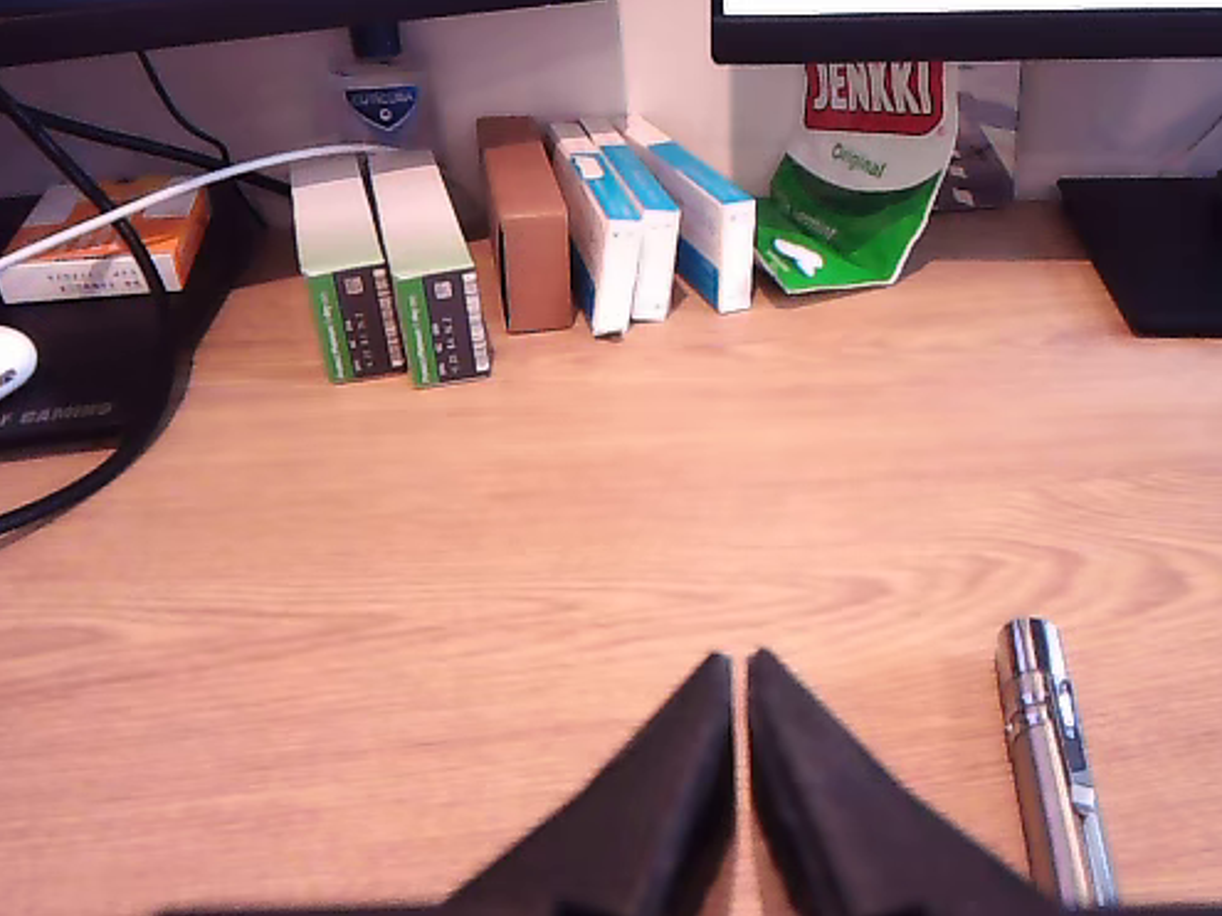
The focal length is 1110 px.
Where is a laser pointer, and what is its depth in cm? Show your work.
Pixel: (1050, 764)
Endpoints: (1014, 770), (1087, 757)
Size in pixels = sqrt((1087 - 1014)**2 + (770 - 757)**2) = 74 px
Real size ~ 1.8 cm
Depth = focal length * real size / size in pixels = 1110 * 1.8 / 74 = 27.0 cm
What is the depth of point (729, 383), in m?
0.45
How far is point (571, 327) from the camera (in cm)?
49.5
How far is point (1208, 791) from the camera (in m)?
0.27
